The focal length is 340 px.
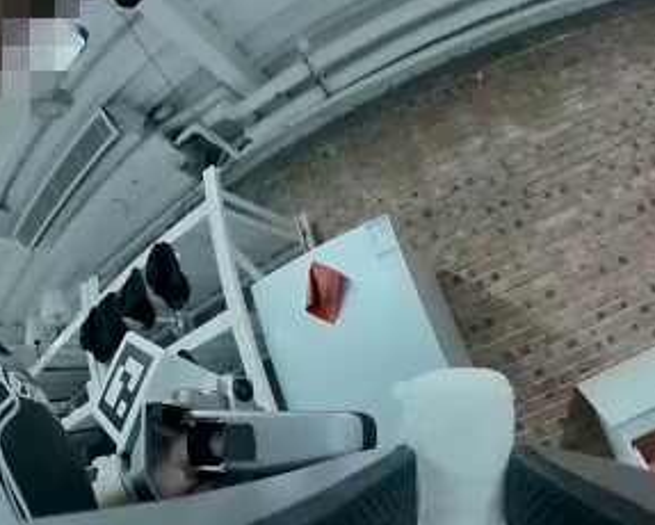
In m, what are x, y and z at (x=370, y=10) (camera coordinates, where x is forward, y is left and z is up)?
(1.835, -0.154, 1.510)

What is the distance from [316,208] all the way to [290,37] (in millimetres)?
1044

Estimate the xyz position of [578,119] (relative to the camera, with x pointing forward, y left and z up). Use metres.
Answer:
(1.343, -1.208, 0.764)

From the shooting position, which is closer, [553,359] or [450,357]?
[450,357]

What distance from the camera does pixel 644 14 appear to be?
120.6 cm

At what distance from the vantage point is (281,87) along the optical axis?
1.745 m

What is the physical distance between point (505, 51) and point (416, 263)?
1484 mm

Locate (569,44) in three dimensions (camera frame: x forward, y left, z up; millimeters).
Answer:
(1430, -1261, 1301)

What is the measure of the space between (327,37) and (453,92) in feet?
2.847

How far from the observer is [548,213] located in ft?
4.436

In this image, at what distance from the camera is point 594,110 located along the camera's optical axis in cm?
130.4

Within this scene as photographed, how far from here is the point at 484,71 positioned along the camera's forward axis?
1655 mm

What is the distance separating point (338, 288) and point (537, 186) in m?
1.099

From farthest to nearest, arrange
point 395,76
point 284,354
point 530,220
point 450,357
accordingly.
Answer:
1. point 395,76
2. point 530,220
3. point 284,354
4. point 450,357

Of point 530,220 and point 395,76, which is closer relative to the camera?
point 530,220

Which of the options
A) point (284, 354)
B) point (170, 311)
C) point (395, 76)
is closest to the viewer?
point (284, 354)

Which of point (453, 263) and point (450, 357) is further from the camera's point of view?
point (453, 263)

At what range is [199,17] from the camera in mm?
1628

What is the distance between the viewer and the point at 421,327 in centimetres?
93.5

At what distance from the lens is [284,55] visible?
2046mm

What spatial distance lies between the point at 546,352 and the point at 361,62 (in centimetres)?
173.6

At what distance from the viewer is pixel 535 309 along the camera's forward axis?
4.311 feet

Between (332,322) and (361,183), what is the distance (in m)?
1.036
